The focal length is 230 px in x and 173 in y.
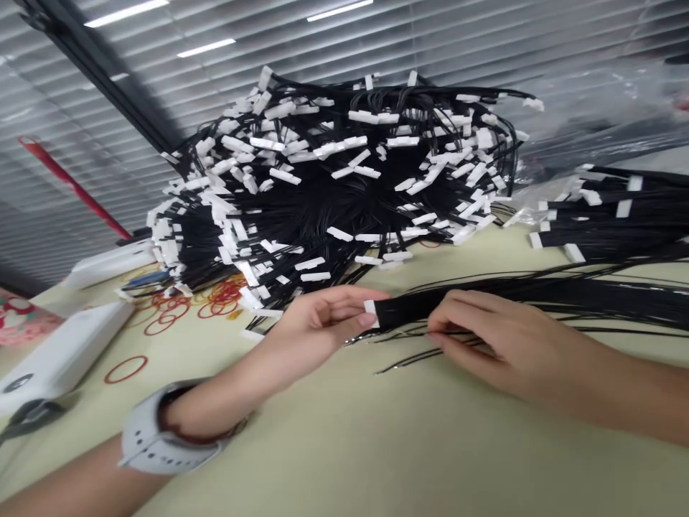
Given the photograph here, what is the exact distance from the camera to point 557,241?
0.236 meters

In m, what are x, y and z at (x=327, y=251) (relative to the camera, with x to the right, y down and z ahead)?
(-0.019, -0.011, 0.272)

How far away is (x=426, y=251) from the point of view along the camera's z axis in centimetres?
29.6

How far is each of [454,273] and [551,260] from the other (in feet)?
0.339

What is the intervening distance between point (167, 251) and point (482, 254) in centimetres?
44.5

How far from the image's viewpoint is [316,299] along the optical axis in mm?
183

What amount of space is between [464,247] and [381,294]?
16.9 centimetres

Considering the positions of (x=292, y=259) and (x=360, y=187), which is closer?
(x=292, y=259)

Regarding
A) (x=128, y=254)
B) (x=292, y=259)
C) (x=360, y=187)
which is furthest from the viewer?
(x=128, y=254)

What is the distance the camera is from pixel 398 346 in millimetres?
198

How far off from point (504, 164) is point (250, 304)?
17.31 inches

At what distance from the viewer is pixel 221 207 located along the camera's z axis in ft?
0.804

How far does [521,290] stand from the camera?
0.634 feet

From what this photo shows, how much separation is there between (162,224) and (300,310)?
31.7 cm

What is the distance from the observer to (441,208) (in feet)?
0.860

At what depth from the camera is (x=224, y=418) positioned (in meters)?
0.156

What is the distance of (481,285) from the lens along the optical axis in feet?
0.693

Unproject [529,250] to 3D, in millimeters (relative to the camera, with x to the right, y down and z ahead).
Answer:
(220, -13, 245)

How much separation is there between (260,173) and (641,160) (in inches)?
19.60

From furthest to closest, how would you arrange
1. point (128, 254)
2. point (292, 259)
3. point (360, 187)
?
point (128, 254) > point (360, 187) > point (292, 259)

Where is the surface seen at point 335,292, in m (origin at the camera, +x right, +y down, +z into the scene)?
(-0.006, 0.037, 0.189)

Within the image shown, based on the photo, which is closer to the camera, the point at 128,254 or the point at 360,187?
the point at 360,187
